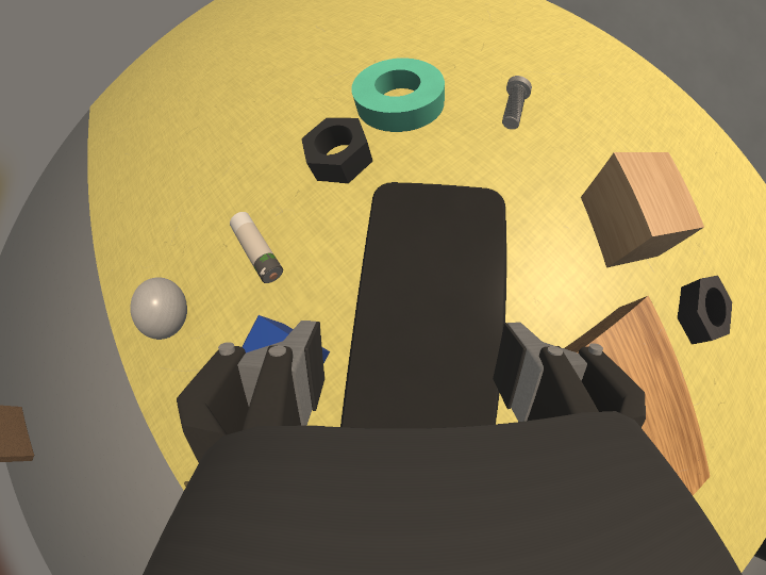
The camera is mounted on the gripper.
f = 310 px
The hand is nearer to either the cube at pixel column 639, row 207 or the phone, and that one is the phone.
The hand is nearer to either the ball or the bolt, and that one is the ball.
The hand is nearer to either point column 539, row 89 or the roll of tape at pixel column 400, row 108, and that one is the roll of tape.
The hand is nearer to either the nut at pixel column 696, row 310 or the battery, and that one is the battery.
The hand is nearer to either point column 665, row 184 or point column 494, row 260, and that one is point column 494, row 260.
